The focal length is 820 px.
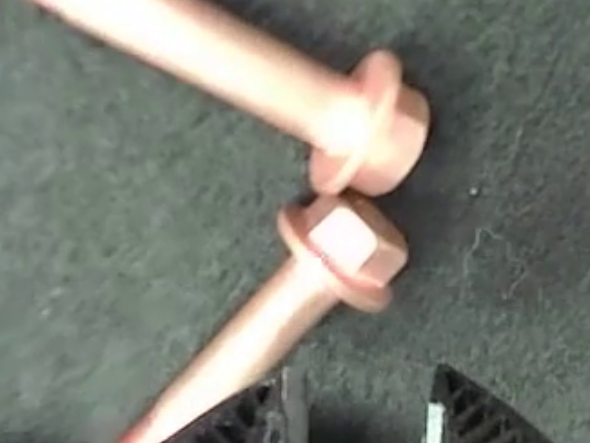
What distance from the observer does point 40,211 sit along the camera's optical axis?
0.124m

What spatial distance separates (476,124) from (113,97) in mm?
55

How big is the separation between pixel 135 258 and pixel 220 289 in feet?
0.048

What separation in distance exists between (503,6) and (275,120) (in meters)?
0.038

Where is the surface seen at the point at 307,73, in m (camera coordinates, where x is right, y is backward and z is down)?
(0.002, -0.118, -0.021)

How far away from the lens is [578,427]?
16.7cm

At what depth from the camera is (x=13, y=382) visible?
0.136m

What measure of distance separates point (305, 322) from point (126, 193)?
3.5 cm

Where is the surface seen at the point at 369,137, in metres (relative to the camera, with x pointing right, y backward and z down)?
(0.011, -0.120, -0.012)

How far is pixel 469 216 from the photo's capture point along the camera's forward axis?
5.39 inches

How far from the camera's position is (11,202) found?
0.122 m

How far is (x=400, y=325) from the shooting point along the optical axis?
5.74 inches

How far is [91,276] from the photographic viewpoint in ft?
0.427

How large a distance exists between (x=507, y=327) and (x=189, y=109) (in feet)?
0.234

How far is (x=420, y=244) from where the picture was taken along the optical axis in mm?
138

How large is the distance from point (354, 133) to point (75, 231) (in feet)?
0.145

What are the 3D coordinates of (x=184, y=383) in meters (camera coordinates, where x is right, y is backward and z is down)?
(-0.018, -0.138, 0.027)

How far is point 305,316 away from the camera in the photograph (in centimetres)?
13.3
